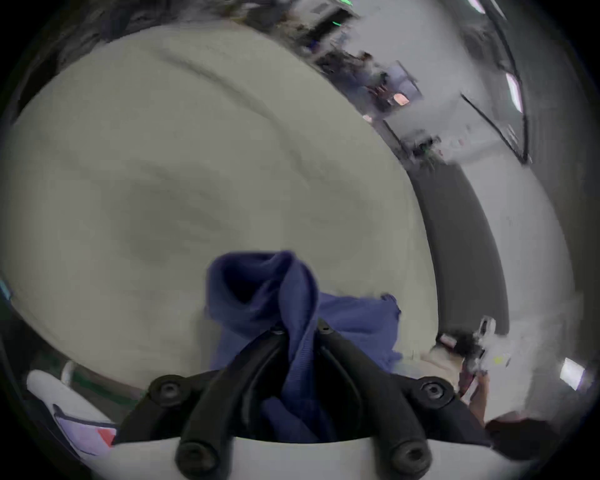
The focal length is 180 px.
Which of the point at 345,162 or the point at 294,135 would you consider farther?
the point at 345,162

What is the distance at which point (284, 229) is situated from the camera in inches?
12.29

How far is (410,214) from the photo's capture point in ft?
3.170

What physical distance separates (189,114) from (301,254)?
342 millimetres

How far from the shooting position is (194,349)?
167 millimetres

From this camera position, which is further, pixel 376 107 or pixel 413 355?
pixel 376 107

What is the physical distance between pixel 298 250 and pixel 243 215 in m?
0.115

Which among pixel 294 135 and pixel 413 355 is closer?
pixel 294 135

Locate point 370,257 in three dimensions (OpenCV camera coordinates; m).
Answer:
(0.201, 0.047, 0.481)

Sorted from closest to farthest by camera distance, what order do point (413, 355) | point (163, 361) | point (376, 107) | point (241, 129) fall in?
point (163, 361) → point (241, 129) → point (413, 355) → point (376, 107)

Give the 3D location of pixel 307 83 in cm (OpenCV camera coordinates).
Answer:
(3.2, -74.7, 62.9)

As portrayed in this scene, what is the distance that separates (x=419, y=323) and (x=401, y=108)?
766.3 centimetres

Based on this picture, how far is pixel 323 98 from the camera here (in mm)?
676

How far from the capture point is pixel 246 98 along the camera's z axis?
33.8 centimetres

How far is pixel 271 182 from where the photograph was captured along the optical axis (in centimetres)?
32.1

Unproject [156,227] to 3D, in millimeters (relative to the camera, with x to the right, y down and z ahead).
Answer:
(-182, -17, 177)

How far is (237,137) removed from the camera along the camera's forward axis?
0.960ft

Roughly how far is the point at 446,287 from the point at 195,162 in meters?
1.356

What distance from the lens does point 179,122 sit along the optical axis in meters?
0.218

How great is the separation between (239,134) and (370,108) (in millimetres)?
6667

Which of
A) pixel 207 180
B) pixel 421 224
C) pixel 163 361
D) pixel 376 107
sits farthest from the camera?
pixel 376 107

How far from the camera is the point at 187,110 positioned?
0.755 ft

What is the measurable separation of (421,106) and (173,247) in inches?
324.72
